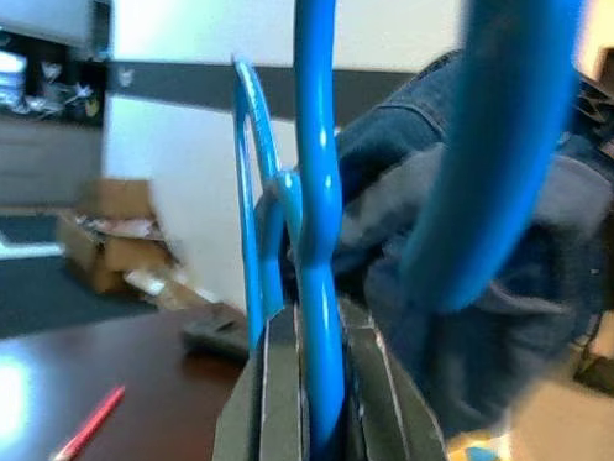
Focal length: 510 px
Q: Looking at this photo, what's the depth of the point at (x=473, y=36)?
A: approx. 0.057 meters
Q: Looking at this photo, what's the depth of the point at (x=471, y=265)?
A: approx. 0.065 meters
Q: Looking at this photo, what's the depth of the point at (x=542, y=342)?
A: approx. 0.213 meters
Q: Looking at this photo, what's the depth of the point at (x=326, y=409)?
A: approx. 0.074 meters
Q: Looking at this photo, what's the depth of the point at (x=328, y=163)?
A: approx. 0.080 meters
